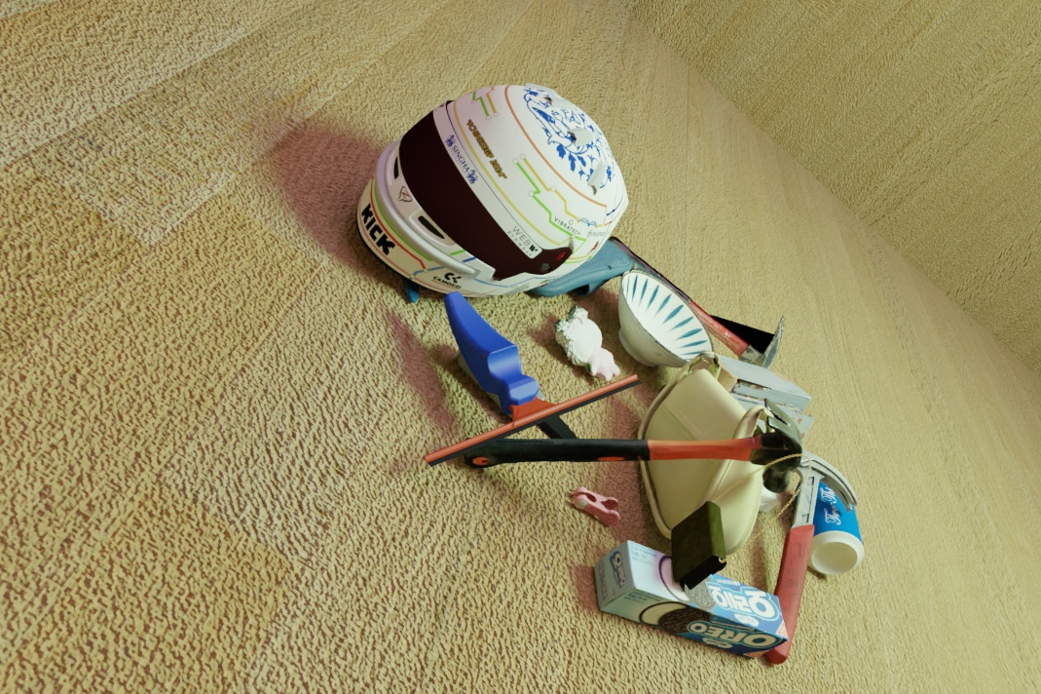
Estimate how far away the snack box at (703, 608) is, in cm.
92.6
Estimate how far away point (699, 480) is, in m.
1.002
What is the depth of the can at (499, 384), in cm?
97.3
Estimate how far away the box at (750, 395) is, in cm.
123.0
